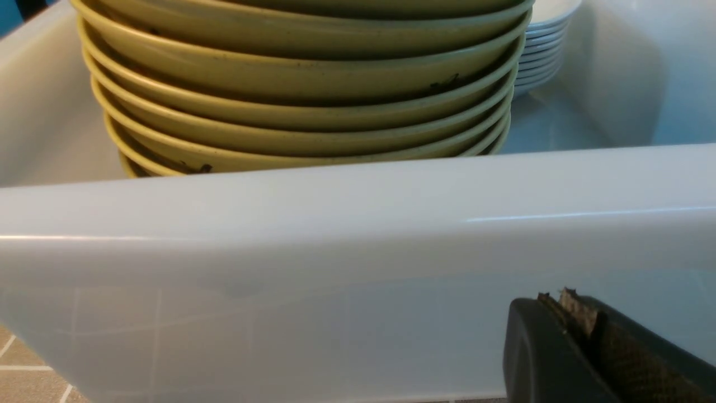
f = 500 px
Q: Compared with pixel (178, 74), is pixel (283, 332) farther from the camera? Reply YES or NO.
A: NO.
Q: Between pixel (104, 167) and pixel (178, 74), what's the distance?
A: About 125 millimeters.
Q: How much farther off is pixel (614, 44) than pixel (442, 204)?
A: About 273 millimeters.
